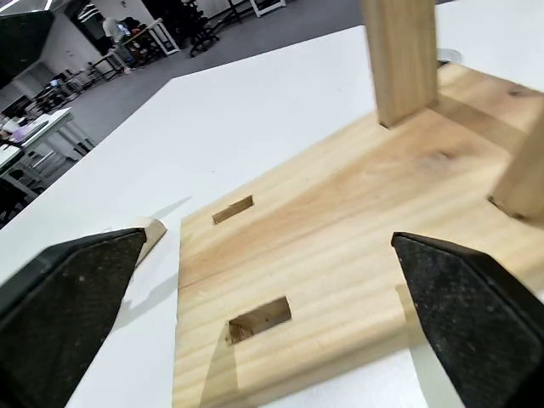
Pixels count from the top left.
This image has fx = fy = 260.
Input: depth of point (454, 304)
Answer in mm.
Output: About 67 millimeters
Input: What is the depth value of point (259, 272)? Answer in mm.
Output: About 146 millimeters
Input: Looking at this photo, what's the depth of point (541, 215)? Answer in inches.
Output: About 4 inches
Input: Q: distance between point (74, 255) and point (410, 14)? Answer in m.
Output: About 0.19 meters
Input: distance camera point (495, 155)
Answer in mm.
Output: About 131 millimeters
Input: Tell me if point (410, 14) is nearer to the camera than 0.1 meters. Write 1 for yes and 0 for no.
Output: 0
